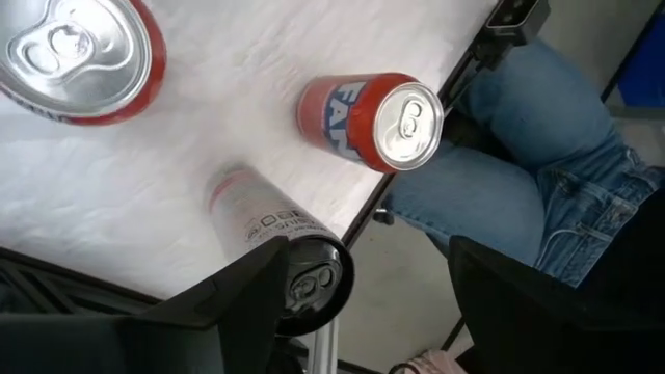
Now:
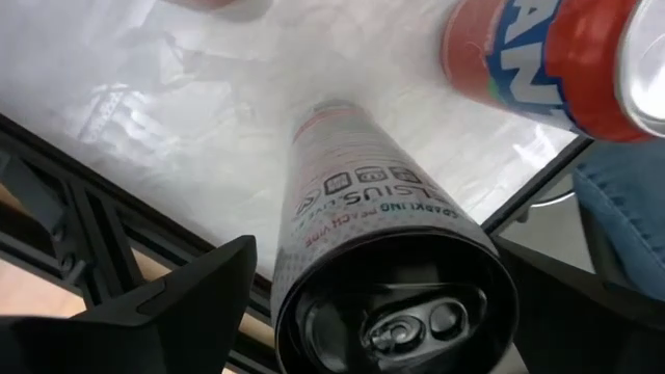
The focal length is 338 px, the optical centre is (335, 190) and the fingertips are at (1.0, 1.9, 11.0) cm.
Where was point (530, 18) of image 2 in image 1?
[338, 115]
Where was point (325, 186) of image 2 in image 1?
[262, 222]
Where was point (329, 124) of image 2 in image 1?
[241, 185]
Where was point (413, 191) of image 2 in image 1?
[306, 221]
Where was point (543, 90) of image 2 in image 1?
[352, 152]
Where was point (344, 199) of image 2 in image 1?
[276, 227]
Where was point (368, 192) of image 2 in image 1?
[286, 223]
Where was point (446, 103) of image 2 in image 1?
[307, 152]
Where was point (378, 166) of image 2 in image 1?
[286, 211]
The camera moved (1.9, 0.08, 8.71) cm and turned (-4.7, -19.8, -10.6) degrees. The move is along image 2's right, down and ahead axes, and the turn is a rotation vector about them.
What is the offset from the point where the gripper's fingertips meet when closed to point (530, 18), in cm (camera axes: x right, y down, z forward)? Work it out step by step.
In image 1: (338, 115)
Lens distortion: small
Corrected for the turn = (338, 115) rotated by (4.7, 19.8, 10.6) degrees = (479, 92)
Shift in y = 92 − 18 = 74 px
Pixels from centre = 92 − 190 = -98 px
Depth = (focal length × move down − pixels from centre × move ahead) ÷ shift = (338 × 0.08 − (-98) × 8.71) ÷ 74 = (27.04 − (-853.58)) ÷ 74 = 880.62 ÷ 74 = 11.9 cm
Right of the camera ≈ 7.0 cm
Down from the camera ≈ -6.2 cm
From the fingertips = (right, down, depth) − fingertips = (7.0, -6.2, 11.9) − (1.0, 1.9, 11.0) = (6.0, -8.1, 0.9) cm
Between the fingers? no
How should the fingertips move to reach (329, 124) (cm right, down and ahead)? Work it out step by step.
In image 1: (241, 185)
Lens distortion: small, but the shift is too small to rely on once the turn is undone
Depth ≈ 16.9 cm
Right of the camera = (x − centre x) × depth ÷ focal length = (329 − 335) × 16.9 ÷ 338 = -0.3 cm
Down from the camera = (y − centre y) × depth ÷ focal length = (124 − 190) × 16.9 ÷ 338 = -3.3 cm
From the fingertips = (right, down, depth) − fingertips = (-0.3, -3.3, 16.9) − (1.0, 1.9, 11.0) = (-1.3, -5.2, 5.9) cm
Between the fingers? no
